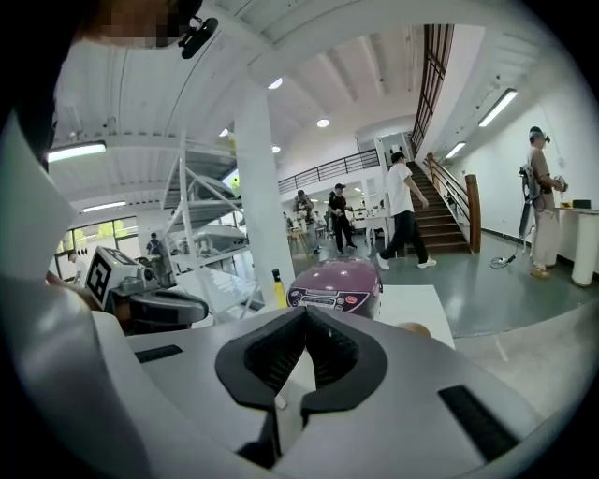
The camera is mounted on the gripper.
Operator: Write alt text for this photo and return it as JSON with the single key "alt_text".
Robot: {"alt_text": "Fisheye view from a gripper facing a purple appliance on a white surface, with people and a staircase in a large white room behind it."}
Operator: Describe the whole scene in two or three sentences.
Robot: A fisheye view looks past a gripper with dark jaws into a bright, high-ceilinged workspace with white walls and a grey-green floor. A shiny purple appliance sits on a white surface just beyond the gripper. Several people stand or walk in the background, near a staircase and metal shelving.
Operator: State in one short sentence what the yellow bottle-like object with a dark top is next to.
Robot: It is next to the purple appliance.
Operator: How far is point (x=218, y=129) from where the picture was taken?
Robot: 145 cm
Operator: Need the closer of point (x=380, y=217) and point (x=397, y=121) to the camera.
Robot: point (x=380, y=217)
